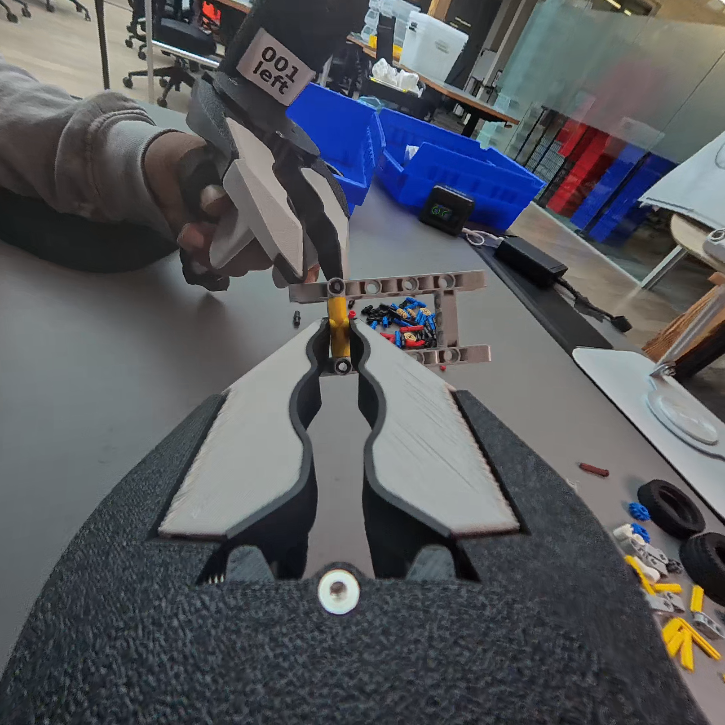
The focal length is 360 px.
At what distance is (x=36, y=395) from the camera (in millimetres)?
190

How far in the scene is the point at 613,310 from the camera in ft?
9.285

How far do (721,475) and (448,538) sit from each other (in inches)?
18.07

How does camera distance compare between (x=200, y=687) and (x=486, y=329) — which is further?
(x=486, y=329)

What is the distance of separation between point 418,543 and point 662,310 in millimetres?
4119

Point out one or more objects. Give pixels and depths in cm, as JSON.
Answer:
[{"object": "table", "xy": [75, 371], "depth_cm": 20.8}]

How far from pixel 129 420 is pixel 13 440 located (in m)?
0.050

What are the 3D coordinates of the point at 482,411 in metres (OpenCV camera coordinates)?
(0.030, 0.012, 0.092)

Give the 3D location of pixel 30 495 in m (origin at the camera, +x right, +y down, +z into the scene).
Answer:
(-0.152, 0.061, 0.159)

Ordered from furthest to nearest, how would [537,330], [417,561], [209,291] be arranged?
[537,330]
[209,291]
[417,561]

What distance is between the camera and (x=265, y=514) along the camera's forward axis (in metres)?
0.065

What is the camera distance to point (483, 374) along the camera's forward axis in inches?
14.11

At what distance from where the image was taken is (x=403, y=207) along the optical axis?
0.644m

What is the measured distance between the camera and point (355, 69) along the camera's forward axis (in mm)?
4630

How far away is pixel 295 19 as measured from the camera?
19.1cm

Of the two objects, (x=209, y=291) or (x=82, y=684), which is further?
(x=209, y=291)

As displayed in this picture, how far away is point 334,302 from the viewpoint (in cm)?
14.7

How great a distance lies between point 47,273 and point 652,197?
2.018ft
